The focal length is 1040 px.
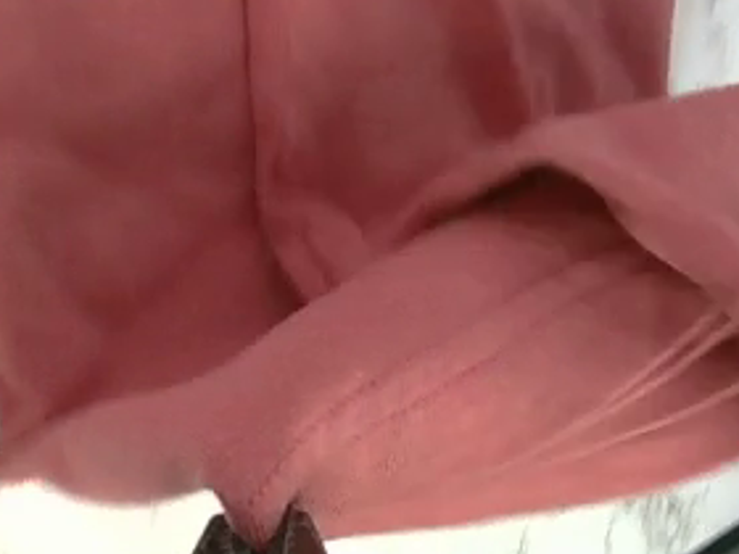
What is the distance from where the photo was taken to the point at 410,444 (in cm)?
15.7

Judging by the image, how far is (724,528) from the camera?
43.6 cm

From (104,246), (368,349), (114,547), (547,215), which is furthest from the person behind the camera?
(114,547)

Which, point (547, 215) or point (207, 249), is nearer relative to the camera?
point (547, 215)

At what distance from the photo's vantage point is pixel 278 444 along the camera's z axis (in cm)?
14.4

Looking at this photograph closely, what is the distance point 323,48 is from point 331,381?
11.5cm

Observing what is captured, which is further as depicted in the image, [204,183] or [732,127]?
[204,183]

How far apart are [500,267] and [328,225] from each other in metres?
0.072

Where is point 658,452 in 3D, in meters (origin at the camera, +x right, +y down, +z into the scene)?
(0.051, 0.031, 0.186)

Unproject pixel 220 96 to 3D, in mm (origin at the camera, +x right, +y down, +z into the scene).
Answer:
(-34, -40, 236)

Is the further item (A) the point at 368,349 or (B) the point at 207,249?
(B) the point at 207,249

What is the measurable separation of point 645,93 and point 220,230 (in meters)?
0.146

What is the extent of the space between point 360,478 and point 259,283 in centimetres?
10.0

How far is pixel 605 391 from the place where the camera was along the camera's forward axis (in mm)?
175

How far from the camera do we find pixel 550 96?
0.295 meters

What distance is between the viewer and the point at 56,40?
209 millimetres

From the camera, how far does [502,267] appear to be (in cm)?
18.4

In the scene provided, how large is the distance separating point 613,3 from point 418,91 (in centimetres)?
7.5

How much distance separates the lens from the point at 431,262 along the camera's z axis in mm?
184

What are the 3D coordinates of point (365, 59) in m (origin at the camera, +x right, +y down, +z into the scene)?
(-0.002, -0.051, 0.256)

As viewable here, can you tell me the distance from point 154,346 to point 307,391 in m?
0.085

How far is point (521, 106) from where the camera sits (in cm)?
28.4

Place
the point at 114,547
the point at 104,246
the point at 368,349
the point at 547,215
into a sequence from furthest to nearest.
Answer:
1. the point at 114,547
2. the point at 104,246
3. the point at 547,215
4. the point at 368,349
